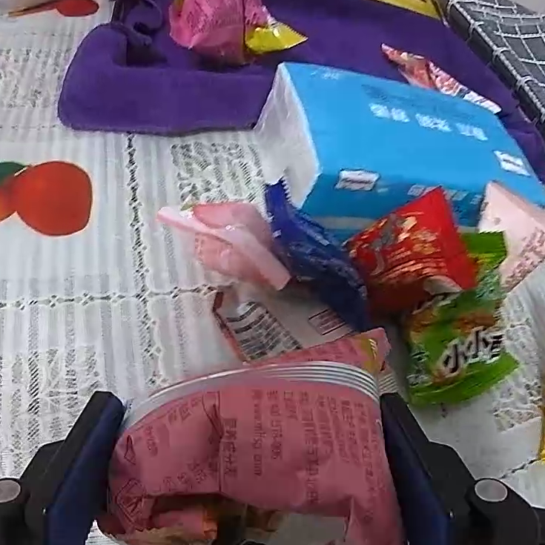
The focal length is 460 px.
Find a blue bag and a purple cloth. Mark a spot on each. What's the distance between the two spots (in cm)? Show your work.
Blue bag: pixel (314, 250), depth ~ 16.6 cm
Purple cloth: pixel (151, 95), depth ~ 23.2 cm
Offset in the image plane ~ 12.0 cm
Depth offset = 23.2 - 16.6 = 6.6 cm
Total distance = sqrt(offset in the image plane**2 + depth offset**2) = sqrt(12.0**2 + 6.6**2) = 13.7 cm
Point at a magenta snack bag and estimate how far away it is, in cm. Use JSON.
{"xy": [218, 13], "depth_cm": 25.3}
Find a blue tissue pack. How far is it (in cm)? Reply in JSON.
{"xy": [396, 147], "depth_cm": 20.0}
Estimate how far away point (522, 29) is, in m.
0.45
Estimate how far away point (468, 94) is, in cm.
31.7
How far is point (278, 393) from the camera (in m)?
0.10
